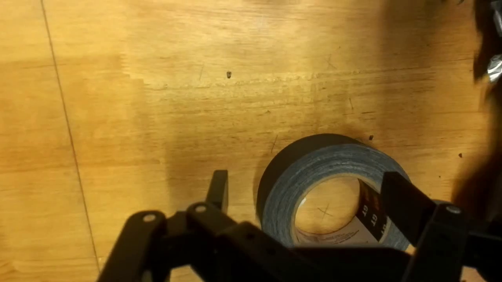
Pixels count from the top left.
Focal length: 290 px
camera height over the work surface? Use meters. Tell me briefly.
It's 0.256 m up.

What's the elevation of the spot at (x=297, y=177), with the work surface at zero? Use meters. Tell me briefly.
It's 0.049 m up.

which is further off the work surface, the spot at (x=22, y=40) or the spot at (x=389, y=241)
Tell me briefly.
It's the spot at (x=389, y=241).

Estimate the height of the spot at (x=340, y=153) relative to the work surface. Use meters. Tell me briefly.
It's 0.049 m up.

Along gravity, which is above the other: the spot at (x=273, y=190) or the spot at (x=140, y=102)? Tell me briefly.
It's the spot at (x=273, y=190).

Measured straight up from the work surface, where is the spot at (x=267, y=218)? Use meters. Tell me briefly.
It's 0.049 m up.

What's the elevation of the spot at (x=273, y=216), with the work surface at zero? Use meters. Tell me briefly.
It's 0.049 m up.

